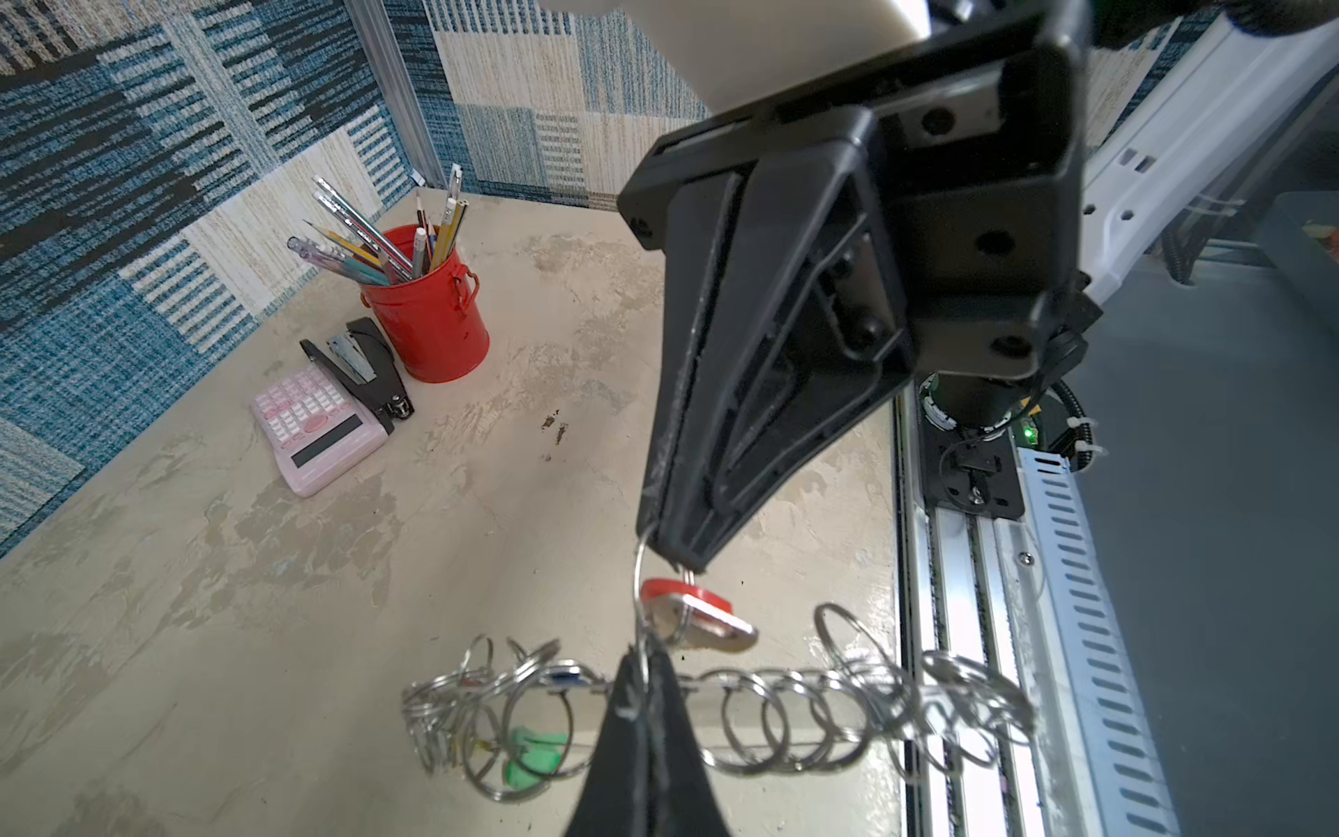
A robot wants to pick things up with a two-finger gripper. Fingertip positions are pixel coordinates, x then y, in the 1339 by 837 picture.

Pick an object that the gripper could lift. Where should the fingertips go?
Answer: [[900, 665], [1054, 718]]

